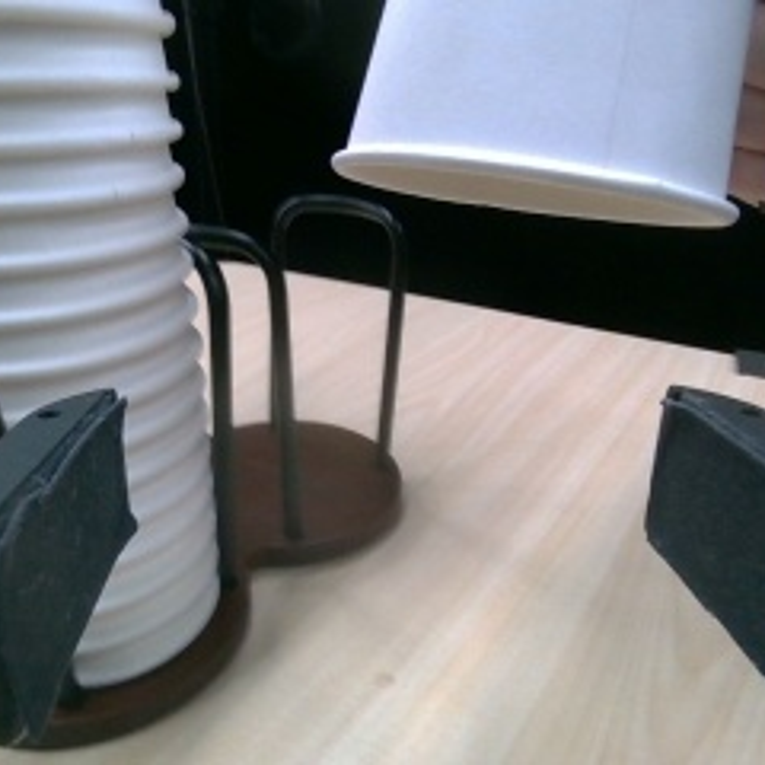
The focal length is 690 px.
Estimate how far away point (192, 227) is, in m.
0.233
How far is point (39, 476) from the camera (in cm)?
7.6
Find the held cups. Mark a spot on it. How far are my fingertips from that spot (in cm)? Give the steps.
Where the fingertips would meet: pixel (381, 428), depth ≈ 11.4 cm
Held cups: pixel (556, 97), depth ≈ 12.0 cm
Ahead = object depth − fingertip depth = 12.0 − 11.4 = 0.6 cm
Right of the fingertips ≈ 3.1 cm
Down from the fingertips ≈ -5.7 cm
Distance = √(ahead² + right² + down²) = √(0.6² + 3.1² + (-5.7)²) = 6.5 cm
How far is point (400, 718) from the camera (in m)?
0.210
